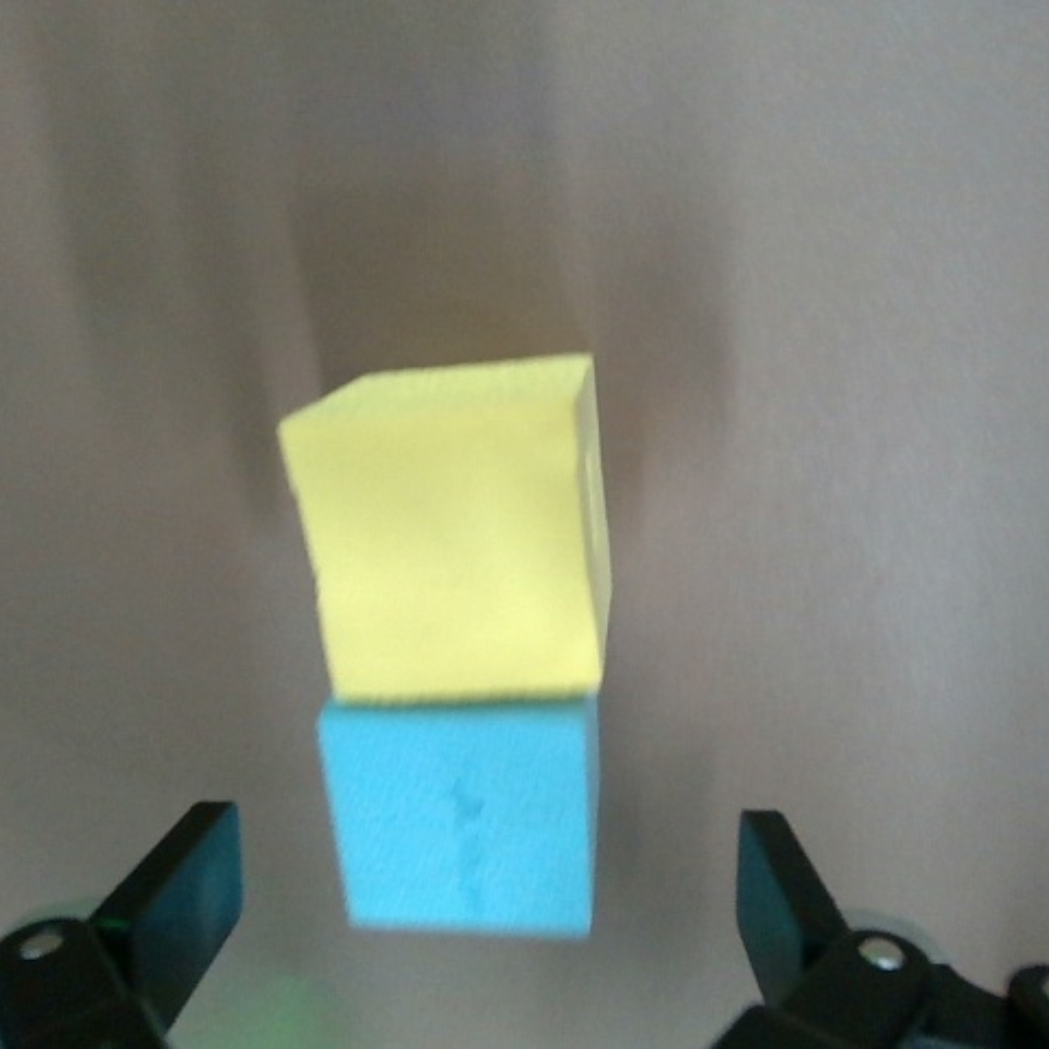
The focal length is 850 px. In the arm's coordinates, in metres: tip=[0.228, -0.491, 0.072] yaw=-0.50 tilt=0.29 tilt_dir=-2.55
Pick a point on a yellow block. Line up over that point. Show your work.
Yellow block: pixel (457, 527)
Spot straight below the gripper: (508, 793)
Gap right in the image ≈ -0.008 m
Gap up in the image ≈ 0.060 m
Image right, in the arm's axes = (cos(yaw), sin(yaw)) = (cos(-0.50), sin(-0.50)) = (0.878, -0.479)
Image up, in the arm's axes = (-sin(yaw), cos(yaw)) = (0.479, 0.878)
Move = gap right * image right + gap up * image up = -0.008 * (0.878, -0.479) + 0.060 * (0.479, 0.878) = (0.022, 0.057) m
Goal = tip + move = (0.228, -0.491) + (0.022, 0.057) = (0.250, -0.434) m
Distance to move = sqrt(0.022^2 + 0.057^2) = 0.061 m
Lined up already (within 0.02 m)? 0.061 >= 0.02, so no
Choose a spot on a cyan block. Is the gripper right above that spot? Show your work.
Cyan block: pixel (462, 811)
Spot straight below the gripper: (508, 793)
Gap right in the image ≈ -0.010 m
Gap up in the image ≈ -0.005 m
Image right, in the arm's axes = (cos(yaw), sin(yaw)) = (cos(-0.50), sin(-0.50)) = (0.878, -0.479)
Image up, in the arm's axes = (-sin(yaw), cos(yaw)) = (0.479, 0.878)
Move = gap right * image right + gap up * image up = -0.010 * (0.878, -0.479) + (-0.005) * (0.479, 0.878) = (-0.011, 0.000) m
Goal = tip + move = (0.228, -0.491) + (-0.011, 0.000) = (0.217, -0.491) m
Distance to move = sqrt((-0.011)^2 + 0.000^2) = 0.011 m
Lined up (within 0.02 m)? 0.011 < 0.02, so yes
